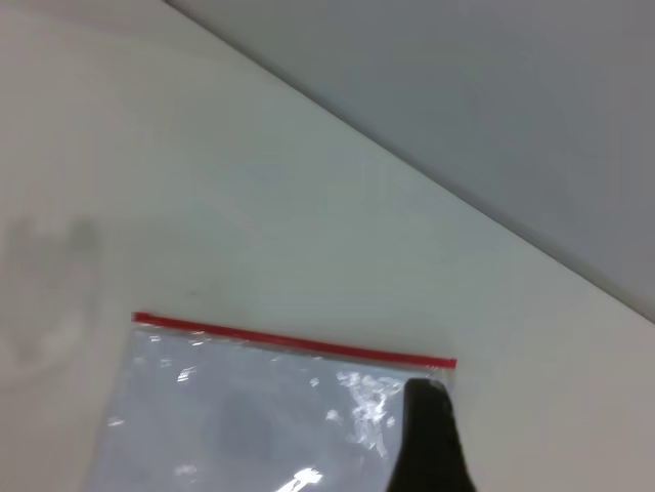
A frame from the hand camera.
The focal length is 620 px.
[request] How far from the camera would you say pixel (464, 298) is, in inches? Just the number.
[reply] 24
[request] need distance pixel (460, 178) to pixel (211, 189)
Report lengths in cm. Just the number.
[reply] 27
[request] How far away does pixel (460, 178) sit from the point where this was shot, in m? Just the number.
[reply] 0.64
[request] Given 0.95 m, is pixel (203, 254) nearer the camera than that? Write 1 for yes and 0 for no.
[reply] 1
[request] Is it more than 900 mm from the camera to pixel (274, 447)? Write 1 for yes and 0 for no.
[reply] 0
